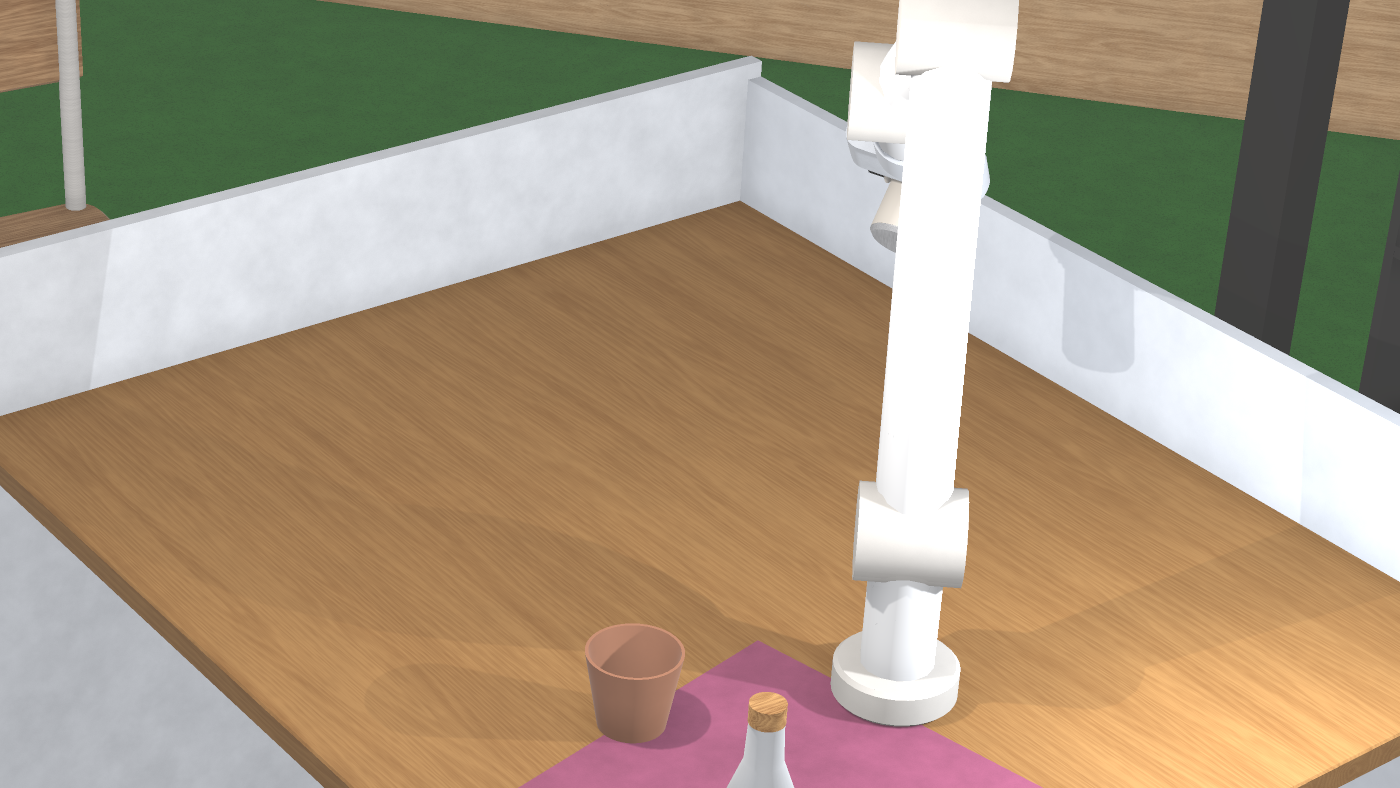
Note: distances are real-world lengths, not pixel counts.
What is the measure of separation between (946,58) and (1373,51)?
11.124ft

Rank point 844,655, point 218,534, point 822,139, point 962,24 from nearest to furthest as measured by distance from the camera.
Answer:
1. point 962,24
2. point 844,655
3. point 218,534
4. point 822,139

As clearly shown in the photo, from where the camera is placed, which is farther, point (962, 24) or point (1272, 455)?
point (1272, 455)

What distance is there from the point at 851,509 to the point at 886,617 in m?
0.36

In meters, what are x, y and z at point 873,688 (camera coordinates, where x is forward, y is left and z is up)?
(2.618, -0.155, -0.263)

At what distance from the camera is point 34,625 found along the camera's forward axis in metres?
3.17

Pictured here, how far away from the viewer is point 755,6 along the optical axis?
229.74 inches

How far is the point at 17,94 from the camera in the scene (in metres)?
5.53

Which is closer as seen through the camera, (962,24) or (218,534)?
(962,24)

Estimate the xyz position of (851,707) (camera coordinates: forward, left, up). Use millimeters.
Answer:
(2635, -136, -282)

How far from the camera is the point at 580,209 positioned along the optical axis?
134.80 inches

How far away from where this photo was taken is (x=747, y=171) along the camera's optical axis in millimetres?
3558

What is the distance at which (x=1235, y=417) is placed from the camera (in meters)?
3.01

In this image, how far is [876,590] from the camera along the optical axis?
8.525 feet

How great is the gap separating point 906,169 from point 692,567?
53.9cm

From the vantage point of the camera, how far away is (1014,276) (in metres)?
3.22

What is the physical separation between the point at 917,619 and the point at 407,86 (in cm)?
325.1

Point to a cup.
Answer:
(633,679)
